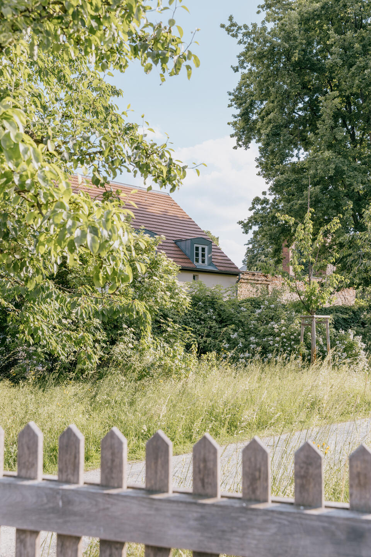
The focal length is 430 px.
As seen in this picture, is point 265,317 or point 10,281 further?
point 265,317

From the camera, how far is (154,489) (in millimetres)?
1507

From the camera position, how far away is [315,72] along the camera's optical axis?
748 inches

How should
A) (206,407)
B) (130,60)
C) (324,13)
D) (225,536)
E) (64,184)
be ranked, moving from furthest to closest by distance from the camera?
(324,13), (206,407), (130,60), (64,184), (225,536)

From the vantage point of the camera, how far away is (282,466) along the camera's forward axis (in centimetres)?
388

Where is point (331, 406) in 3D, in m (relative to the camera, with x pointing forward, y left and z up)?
(6.16, -2.07, -1.82)

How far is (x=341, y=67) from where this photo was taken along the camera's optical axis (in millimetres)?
17250

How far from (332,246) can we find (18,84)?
17.1 m

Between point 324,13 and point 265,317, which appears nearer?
point 265,317

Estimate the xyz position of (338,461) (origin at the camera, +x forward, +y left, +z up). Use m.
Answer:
(3.94, -1.39, -1.66)

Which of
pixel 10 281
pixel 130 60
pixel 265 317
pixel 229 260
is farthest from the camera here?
pixel 229 260

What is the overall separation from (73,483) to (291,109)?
20331 mm

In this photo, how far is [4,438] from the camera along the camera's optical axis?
16.9 feet

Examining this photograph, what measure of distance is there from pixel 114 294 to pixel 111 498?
570 centimetres

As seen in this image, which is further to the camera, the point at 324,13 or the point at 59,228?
the point at 324,13

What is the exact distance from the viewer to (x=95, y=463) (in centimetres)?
474

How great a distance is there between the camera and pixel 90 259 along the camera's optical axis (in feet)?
8.77

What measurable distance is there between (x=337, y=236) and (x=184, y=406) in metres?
12.6

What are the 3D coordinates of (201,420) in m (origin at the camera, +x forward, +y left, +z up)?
(5.80, -0.21, -1.90)

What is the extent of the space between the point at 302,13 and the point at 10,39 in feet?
64.8

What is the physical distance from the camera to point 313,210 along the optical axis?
42.3ft

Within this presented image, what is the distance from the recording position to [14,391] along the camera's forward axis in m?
6.91

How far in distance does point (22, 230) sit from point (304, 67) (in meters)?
19.3
